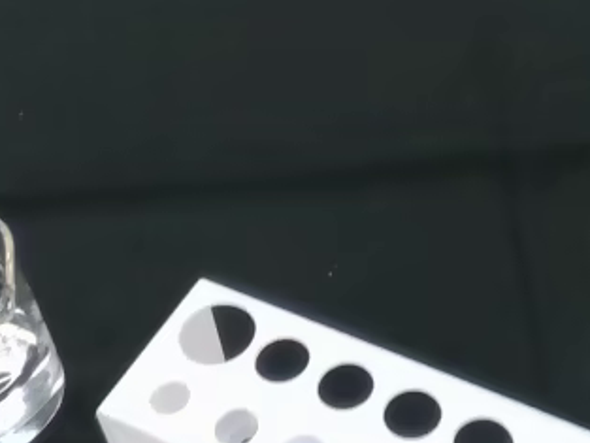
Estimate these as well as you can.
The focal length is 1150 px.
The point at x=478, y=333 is 0.0 cm above the table.
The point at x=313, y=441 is 8.6 cm above the table.
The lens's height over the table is 46.2 cm.
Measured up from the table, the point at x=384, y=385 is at 8.9 cm.
